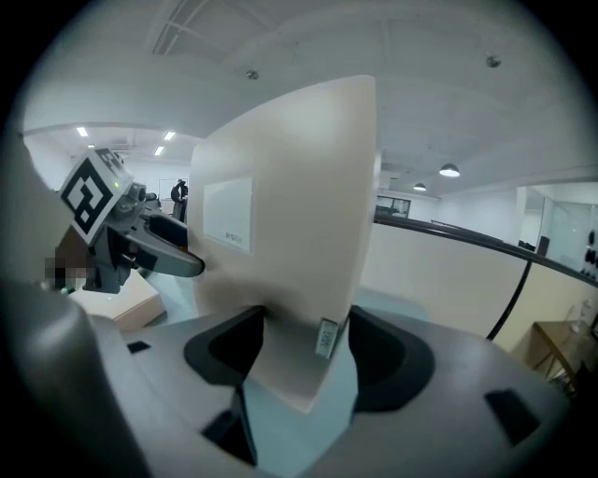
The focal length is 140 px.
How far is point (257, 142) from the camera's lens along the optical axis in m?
0.082

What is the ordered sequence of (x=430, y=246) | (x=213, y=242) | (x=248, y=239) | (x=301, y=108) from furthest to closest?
(x=430, y=246)
(x=213, y=242)
(x=248, y=239)
(x=301, y=108)

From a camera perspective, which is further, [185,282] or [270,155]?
[185,282]

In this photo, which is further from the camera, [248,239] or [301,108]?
[248,239]

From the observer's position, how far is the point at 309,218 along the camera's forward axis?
69 millimetres

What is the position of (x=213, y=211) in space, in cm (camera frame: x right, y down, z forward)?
(-8.2, -2.1, 11.0)

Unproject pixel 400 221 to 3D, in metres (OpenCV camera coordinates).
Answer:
(0.322, -0.047, 0.427)

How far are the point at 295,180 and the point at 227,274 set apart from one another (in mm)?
94

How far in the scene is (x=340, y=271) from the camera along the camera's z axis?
6.5 cm

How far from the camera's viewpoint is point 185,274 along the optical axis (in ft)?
0.412

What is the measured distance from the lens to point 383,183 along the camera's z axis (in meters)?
5.425

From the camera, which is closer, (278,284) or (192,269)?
(278,284)

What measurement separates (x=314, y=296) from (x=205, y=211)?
12.5 centimetres

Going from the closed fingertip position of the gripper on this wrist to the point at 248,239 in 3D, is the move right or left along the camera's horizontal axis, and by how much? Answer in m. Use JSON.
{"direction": "left", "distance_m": 0.033}

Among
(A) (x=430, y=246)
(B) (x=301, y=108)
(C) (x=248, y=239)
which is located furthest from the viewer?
(A) (x=430, y=246)

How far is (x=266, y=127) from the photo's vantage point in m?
0.078

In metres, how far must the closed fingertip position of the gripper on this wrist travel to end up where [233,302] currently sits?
0.058

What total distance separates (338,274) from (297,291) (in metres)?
0.027

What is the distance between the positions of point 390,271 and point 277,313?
0.478 meters

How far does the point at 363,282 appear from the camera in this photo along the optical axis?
1.611 feet

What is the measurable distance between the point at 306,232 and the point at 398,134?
4.946m

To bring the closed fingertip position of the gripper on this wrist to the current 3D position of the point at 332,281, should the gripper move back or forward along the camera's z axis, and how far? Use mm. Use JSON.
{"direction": "back", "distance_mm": 40}

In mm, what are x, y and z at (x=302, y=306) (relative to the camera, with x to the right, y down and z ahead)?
(-2, 42, 77)

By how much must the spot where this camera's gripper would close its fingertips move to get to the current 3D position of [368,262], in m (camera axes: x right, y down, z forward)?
(0.230, 0.045, 0.366)

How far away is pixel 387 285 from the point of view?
45.1 cm

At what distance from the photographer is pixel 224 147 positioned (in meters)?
0.099

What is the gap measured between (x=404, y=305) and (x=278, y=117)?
574 mm
